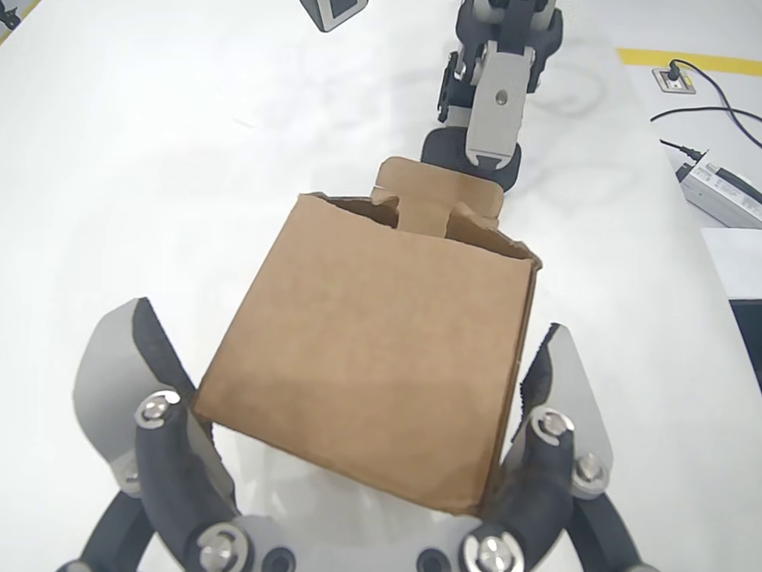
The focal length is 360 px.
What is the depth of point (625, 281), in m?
0.202
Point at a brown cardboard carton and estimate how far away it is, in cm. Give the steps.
Pixel: (370, 347)
Opposite edges: (262, 266), (516, 368)
Size in pixels = sqrt((516 - 262)^2 + (368 - 266)^2) = 274 px
Physical size ≈ 8.2 cm
Depth = focal length * physical size / size in pixels = 360 * 8.2 / 274 = 10.8 cm
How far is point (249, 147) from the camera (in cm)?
25.2
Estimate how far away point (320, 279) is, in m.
0.113
